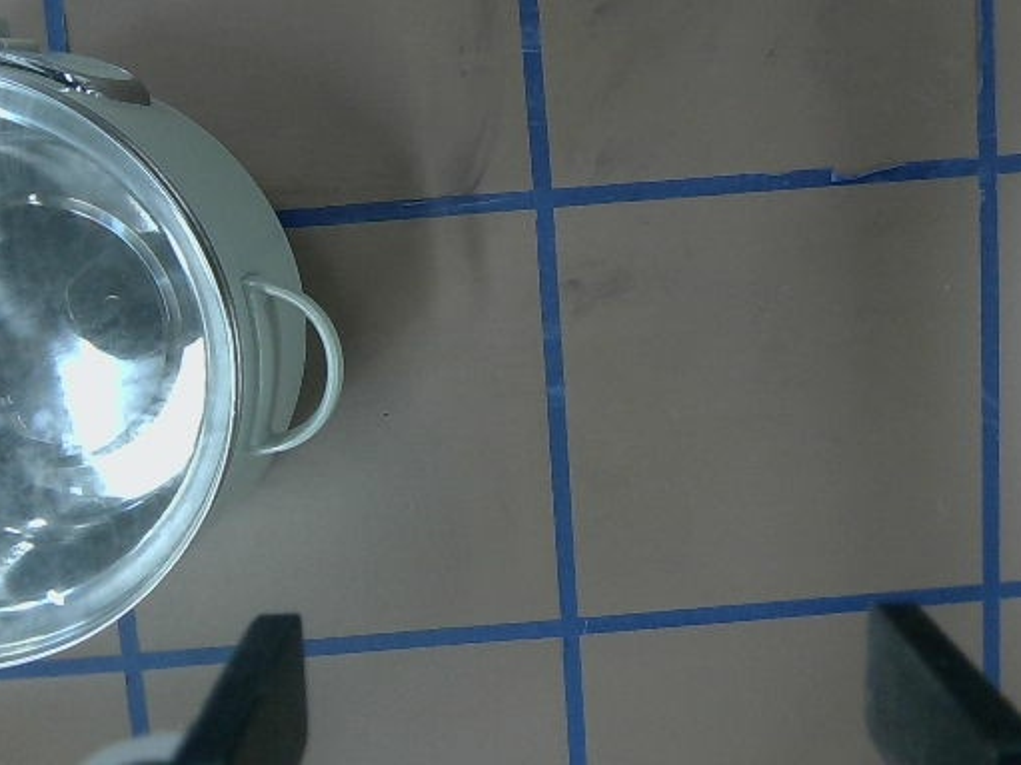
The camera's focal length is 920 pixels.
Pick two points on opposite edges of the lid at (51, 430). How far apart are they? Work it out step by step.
True size ≈ 22.3 cm
Edges: (51, 84), (51, 650)
Size in pixels = 650 − 84 = 566 px
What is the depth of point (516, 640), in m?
0.515
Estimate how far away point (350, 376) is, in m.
0.495
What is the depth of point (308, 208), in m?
0.484
